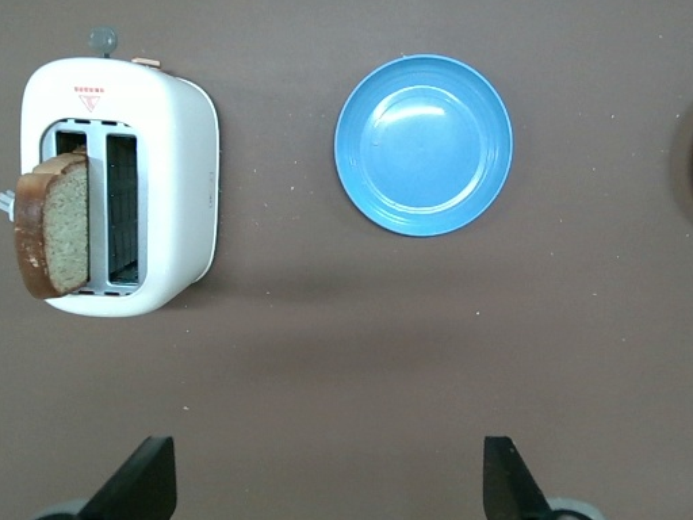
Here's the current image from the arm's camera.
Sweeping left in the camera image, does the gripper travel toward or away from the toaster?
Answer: toward
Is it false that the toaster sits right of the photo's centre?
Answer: yes
